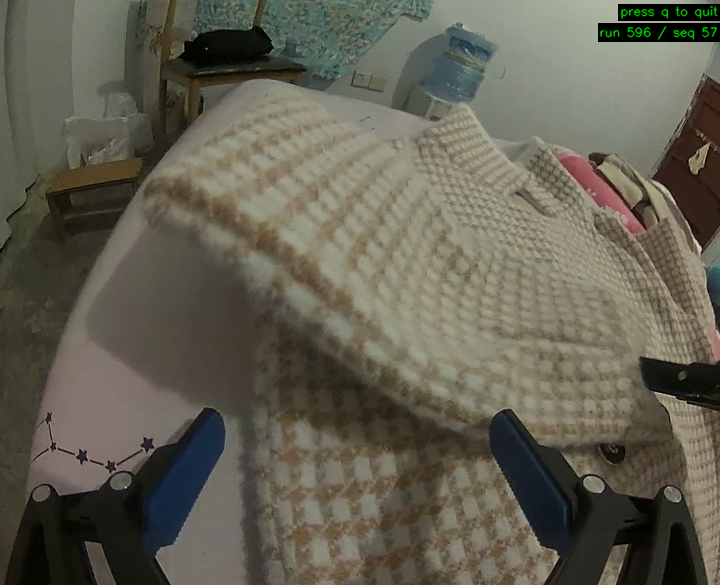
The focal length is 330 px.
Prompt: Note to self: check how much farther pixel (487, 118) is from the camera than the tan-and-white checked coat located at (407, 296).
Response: 136.8 cm

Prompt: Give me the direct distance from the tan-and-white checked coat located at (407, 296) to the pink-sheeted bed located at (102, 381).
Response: 13.9 cm

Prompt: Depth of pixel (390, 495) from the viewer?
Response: 10.5 cm

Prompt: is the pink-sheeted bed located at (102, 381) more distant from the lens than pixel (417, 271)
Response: No

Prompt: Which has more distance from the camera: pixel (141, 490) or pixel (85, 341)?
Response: Pixel (85, 341)

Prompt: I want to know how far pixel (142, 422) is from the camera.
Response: 10.0 cm

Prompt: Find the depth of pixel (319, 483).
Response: 10.0 cm

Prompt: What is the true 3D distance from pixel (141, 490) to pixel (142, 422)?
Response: 5.4 cm

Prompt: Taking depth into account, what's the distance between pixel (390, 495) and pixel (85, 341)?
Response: 14.9 cm

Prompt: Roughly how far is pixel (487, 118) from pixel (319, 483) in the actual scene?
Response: 188.2 cm

